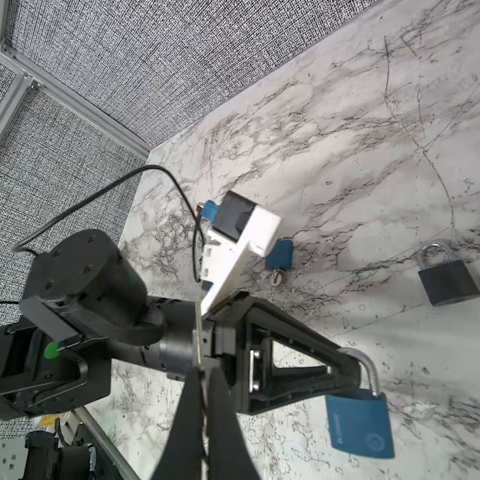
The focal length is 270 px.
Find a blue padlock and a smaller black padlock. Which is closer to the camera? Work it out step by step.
Blue padlock: at (357, 411), depth ~ 17.1 cm
Smaller black padlock: at (448, 282), depth ~ 21.8 cm
Comparison: 17.1 < 21.8
Closer: blue padlock
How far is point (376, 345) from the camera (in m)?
0.247
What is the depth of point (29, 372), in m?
0.224
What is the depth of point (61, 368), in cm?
22.6
